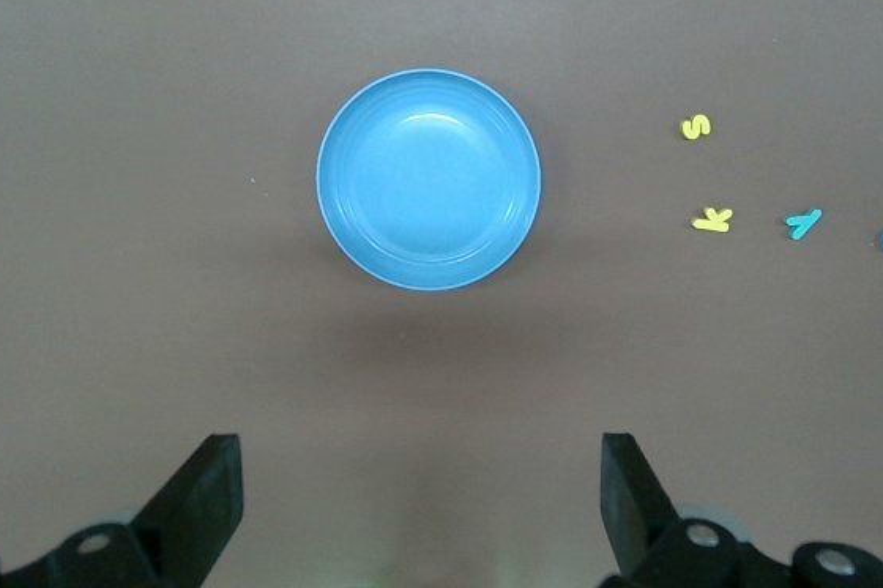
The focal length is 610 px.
object width the blue plate ... 19.6 cm
sensor-to-blue plate distance ... 55.1 cm
